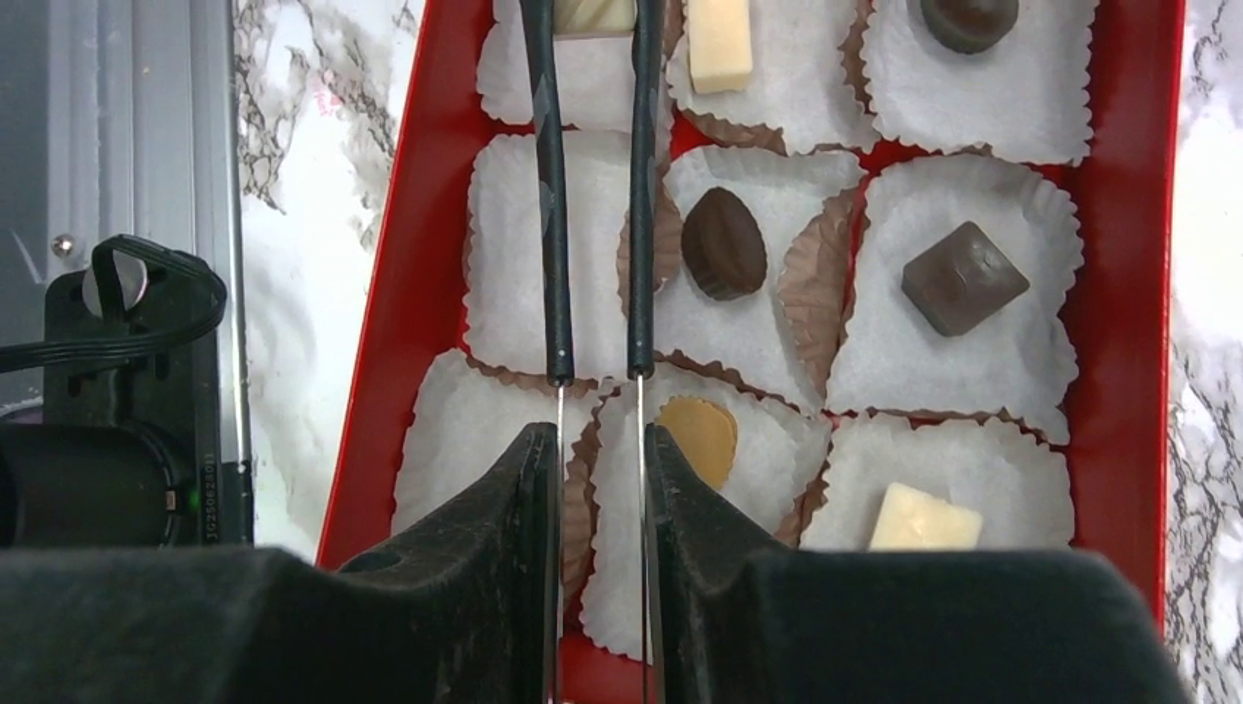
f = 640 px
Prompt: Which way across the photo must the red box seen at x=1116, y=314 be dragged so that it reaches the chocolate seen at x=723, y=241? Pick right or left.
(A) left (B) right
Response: A

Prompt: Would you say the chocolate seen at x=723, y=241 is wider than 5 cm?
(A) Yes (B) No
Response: B

